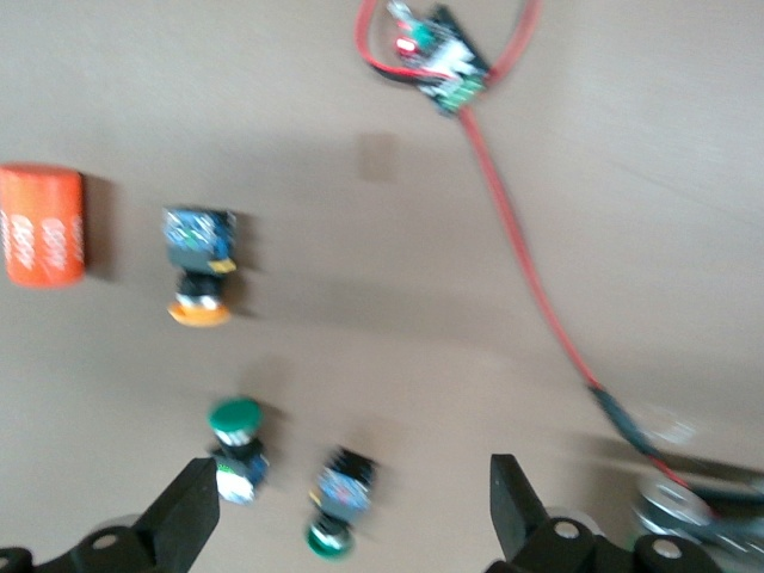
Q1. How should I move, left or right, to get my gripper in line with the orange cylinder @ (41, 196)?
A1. Left

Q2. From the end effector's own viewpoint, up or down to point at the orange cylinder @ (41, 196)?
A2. Up

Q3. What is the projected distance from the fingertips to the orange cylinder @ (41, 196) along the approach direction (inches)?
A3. 6.3 inches

